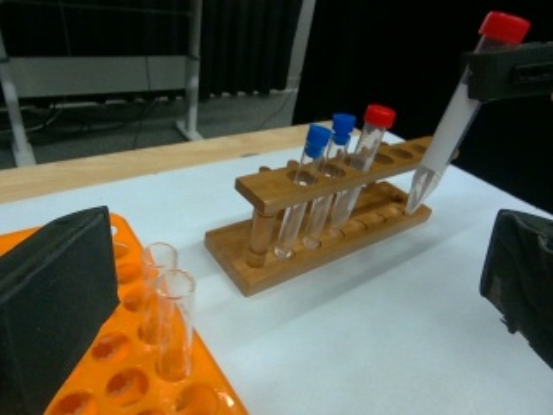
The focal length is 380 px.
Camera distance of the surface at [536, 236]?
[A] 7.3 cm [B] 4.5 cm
A
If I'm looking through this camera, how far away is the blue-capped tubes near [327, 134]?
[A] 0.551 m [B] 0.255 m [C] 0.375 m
B
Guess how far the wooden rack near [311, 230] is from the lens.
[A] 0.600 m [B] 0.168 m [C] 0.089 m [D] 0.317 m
D
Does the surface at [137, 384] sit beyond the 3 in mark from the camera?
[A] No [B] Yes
B
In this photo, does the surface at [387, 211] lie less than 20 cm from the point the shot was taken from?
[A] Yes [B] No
B
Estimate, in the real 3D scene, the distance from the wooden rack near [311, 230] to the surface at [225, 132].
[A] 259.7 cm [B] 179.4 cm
B
